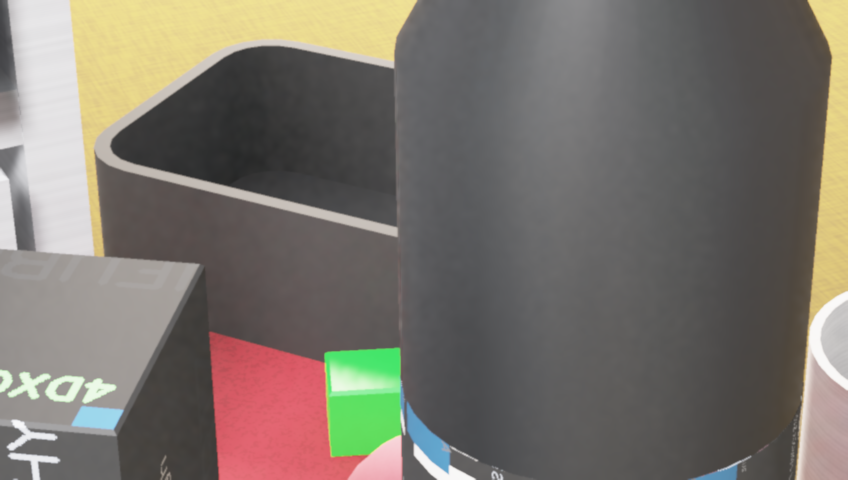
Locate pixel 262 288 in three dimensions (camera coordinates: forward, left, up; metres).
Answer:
(0.768, 0.057, -0.017)

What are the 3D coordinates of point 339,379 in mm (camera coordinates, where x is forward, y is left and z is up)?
(713, 28, -46)

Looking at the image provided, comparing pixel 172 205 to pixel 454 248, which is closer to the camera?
pixel 454 248

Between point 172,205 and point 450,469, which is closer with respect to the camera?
point 450,469

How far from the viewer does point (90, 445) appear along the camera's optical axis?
38.1cm

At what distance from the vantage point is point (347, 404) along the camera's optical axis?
0.708m

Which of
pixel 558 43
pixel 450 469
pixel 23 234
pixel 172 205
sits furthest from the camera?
pixel 172 205

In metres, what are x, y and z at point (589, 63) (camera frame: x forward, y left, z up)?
(0.402, -0.031, 0.033)

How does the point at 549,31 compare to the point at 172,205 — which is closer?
the point at 549,31

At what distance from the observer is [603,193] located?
1.336 ft

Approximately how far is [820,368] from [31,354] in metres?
0.284

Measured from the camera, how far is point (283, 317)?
76.9cm

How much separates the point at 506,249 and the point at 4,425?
0.102 metres

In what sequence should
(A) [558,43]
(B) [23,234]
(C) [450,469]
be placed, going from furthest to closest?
(B) [23,234] > (C) [450,469] > (A) [558,43]

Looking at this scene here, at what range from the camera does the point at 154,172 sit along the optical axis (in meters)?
0.772

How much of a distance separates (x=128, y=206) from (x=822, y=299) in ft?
0.842

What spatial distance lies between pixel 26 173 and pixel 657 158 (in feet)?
0.758

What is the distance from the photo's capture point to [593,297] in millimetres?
418

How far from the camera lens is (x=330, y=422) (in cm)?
71.1

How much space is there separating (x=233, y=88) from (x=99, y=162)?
0.100 meters

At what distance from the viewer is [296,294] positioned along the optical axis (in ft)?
2.499

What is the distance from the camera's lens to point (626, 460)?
0.436 metres

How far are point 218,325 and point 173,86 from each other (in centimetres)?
10.4
